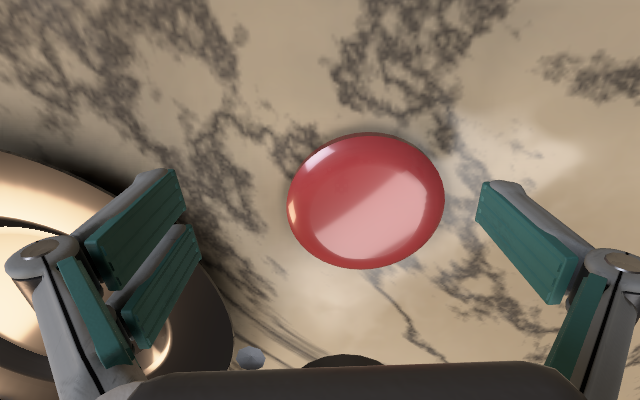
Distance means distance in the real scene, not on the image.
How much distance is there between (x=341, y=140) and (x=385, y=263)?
2.99 inches

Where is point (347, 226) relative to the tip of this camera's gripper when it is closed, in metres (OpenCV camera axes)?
(0.009, 0.010, 0.032)

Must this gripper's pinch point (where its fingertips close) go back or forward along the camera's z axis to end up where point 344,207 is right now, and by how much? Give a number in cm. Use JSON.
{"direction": "forward", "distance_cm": 2.6}

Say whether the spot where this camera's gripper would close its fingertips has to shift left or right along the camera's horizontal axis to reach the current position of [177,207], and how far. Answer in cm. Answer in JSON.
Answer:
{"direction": "left", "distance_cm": 6.1}

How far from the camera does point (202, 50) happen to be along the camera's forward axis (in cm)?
13.2

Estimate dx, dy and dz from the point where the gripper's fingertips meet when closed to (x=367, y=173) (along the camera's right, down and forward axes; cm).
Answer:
(1.7, -1.6, 1.6)

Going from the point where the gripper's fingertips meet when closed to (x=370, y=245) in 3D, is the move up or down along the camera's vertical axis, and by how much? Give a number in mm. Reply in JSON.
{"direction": "down", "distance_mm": 21}

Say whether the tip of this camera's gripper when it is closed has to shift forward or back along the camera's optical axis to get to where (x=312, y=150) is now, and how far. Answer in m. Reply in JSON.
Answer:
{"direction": "forward", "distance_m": 0.022}

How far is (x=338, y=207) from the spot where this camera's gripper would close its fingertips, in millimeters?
26

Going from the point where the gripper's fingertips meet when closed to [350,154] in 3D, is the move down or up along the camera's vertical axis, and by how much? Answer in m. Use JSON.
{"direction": "up", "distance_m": 0.024}

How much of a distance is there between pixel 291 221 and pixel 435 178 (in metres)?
0.076

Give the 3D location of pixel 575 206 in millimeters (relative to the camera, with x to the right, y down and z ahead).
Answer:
(136, 3, 168)

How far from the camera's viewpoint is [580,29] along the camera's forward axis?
126 mm

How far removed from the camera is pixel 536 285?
0.096m

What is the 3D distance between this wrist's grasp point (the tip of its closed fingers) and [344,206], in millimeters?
27

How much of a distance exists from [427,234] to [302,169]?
2.94 inches

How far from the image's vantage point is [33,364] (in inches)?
9.23

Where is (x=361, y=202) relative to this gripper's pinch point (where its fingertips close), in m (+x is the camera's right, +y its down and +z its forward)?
(0.016, -0.002, 0.024)

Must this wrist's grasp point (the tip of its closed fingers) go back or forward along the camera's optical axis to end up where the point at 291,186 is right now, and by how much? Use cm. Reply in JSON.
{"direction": "forward", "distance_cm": 2.5}

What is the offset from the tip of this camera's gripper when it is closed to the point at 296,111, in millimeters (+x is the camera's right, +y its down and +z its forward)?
(-16, -44, 12)
